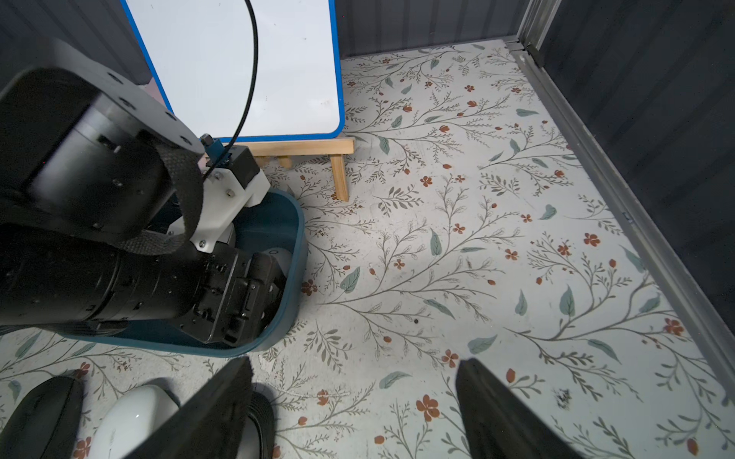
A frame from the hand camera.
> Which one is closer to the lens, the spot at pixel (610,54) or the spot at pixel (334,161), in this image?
spot at pixel (334,161)
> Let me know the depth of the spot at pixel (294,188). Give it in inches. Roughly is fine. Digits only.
15
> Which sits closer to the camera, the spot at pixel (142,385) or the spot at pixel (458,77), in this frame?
spot at pixel (142,385)
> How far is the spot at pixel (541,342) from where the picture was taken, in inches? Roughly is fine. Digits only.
10
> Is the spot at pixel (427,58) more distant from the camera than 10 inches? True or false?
True.
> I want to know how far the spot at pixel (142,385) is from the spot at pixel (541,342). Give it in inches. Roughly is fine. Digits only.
16
